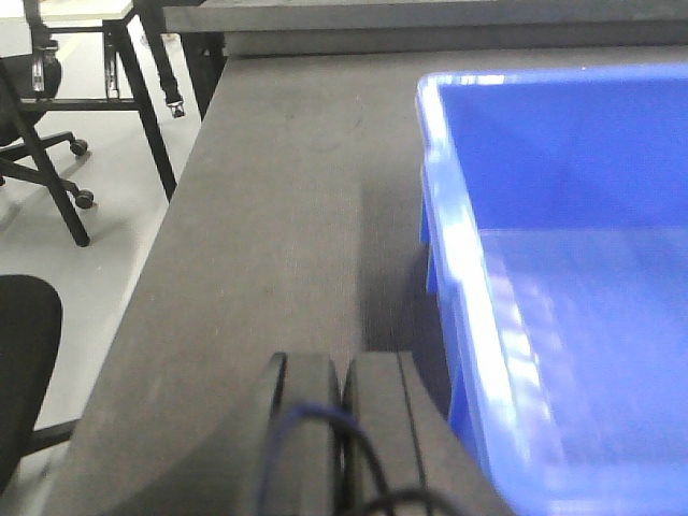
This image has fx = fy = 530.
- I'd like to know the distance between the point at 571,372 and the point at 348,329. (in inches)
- roughly 7.1 inches
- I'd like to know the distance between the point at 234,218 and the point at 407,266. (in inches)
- roughly 8.0 inches
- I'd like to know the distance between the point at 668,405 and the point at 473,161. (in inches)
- roughly 9.4 inches
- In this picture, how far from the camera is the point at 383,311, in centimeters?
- roughly 47.7 centimeters
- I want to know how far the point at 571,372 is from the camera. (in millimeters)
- roughly 414 millimeters
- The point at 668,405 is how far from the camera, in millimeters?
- roughly 387 millimeters
